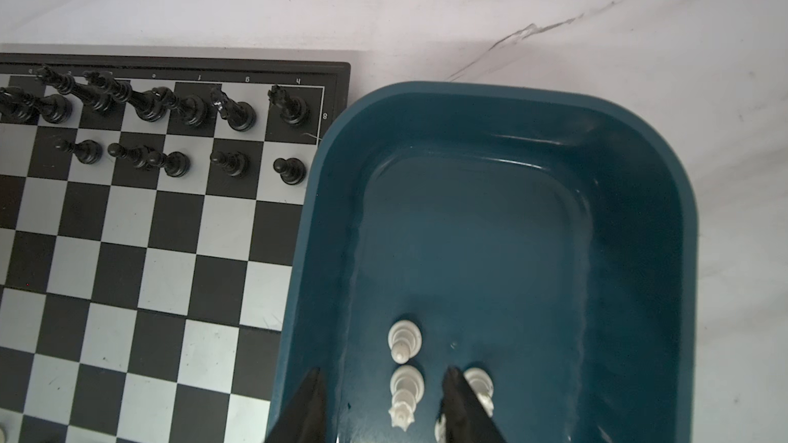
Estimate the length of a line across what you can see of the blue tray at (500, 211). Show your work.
Real size ≈ 16.5 cm
Edge pixels: (288, 294), (693, 306)
Apparent size = √((693 − 288)² + (306 − 294)²) = 405 px
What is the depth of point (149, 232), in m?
0.224
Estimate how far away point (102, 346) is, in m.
0.219
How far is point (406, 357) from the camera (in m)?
0.179
